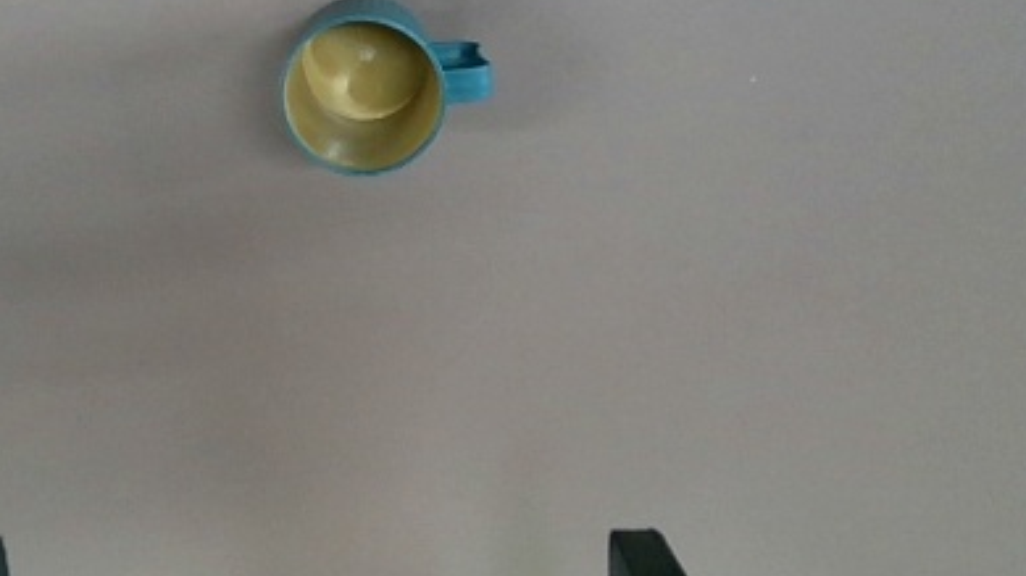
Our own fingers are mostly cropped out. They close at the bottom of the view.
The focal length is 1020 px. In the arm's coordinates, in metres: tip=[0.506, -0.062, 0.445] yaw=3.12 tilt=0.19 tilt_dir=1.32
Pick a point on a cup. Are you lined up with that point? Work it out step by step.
Cup: pixel (372, 88)
Where the gripper would land: (383, 57)
Offset right in the image: about -0.007 m
Offset up in the image: about -0.018 m
Image right, in the arm's axes = (cos(yaw), sin(yaw)) = (cos(3.12), sin(3.12)) = (-1.000, 0.022)
Image up, in the arm's axes = (-sin(yaw), cos(yaw)) = (-0.022, -1.000)
Move = offset right * image right + offset up * image up = -0.007 * (-1.000, 0.022) + (-0.018) * (-0.022, -1.000) = (0.007, 0.018) m
Target = tip + move = (0.506, -0.062) + (0.007, 0.018) = (0.513, -0.044) m
Distance to move = sqrt(0.007^2 + 0.018^2) = 0.019 m
Lined up (within 0.02 m)? 0.019 < 0.02, so yes
